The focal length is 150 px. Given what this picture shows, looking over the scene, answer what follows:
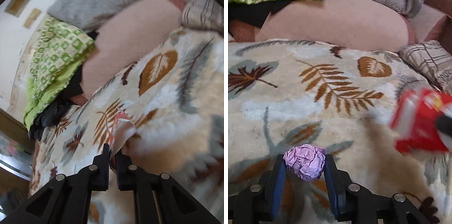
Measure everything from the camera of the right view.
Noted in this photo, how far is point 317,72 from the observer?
0.276 metres

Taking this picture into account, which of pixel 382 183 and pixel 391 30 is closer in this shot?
pixel 382 183

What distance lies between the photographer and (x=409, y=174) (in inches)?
7.19

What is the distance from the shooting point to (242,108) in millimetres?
159

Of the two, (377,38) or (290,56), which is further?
(377,38)

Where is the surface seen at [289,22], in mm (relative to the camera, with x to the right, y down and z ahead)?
(-132, -266, 372)

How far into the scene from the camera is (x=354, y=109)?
0.764 ft

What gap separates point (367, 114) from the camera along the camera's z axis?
0.236 m

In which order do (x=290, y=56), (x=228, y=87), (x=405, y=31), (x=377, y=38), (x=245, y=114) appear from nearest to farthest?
(x=245, y=114), (x=228, y=87), (x=290, y=56), (x=377, y=38), (x=405, y=31)

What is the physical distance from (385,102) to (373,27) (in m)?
0.363

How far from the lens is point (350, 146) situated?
0.183 meters

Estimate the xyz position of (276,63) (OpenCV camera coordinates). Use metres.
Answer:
(-0.117, -0.096, 0.262)

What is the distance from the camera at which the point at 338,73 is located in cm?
29.5

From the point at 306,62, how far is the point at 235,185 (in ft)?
0.860

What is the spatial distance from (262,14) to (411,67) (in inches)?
21.33

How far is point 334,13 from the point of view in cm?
41.5

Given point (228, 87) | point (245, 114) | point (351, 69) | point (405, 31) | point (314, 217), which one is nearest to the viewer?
point (314, 217)

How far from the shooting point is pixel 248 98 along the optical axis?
0.175 meters

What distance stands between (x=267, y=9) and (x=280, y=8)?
0.120 feet

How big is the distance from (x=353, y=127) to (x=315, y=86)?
3.65 inches

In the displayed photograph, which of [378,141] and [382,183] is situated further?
[378,141]

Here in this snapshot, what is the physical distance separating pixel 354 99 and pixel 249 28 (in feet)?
1.192

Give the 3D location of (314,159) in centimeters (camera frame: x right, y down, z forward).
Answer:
(-1.8, 3.4, 10.5)
